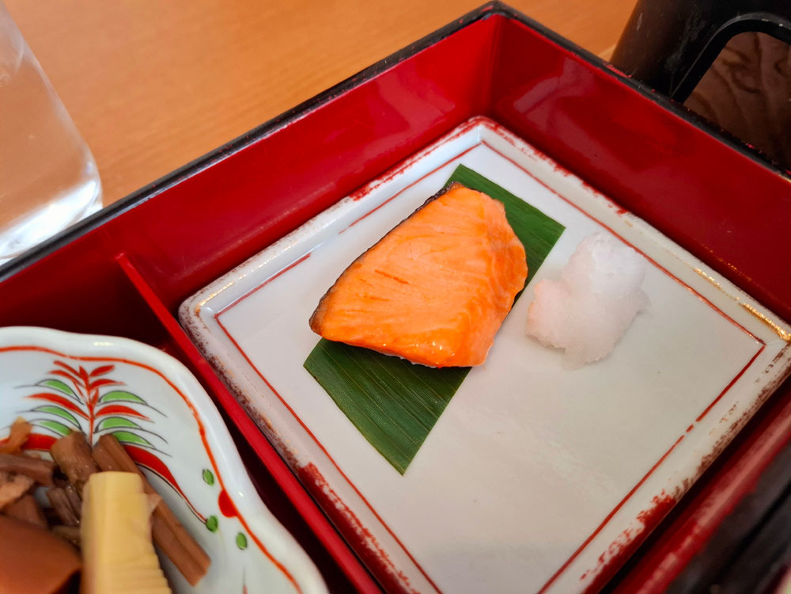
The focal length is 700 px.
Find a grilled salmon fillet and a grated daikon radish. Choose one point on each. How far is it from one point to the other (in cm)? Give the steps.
Grilled salmon fillet: at (430, 283), depth ~ 24.2 cm
Grated daikon radish: at (590, 300), depth ~ 24.3 cm
Difference across the image ~ 5.6 cm
Depth difference = 24.3 - 24.2 = 0.1 cm
Straight-line distance = sqrt(difference across the image**2 + depth difference**2) = sqrt(5.6**2 + 0.1**2) = 5.6 cm
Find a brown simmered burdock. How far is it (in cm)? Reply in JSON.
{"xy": [160, 515], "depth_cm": 18.9}
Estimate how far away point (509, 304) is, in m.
0.251
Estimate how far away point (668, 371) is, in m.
0.241
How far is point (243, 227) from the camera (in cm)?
25.7
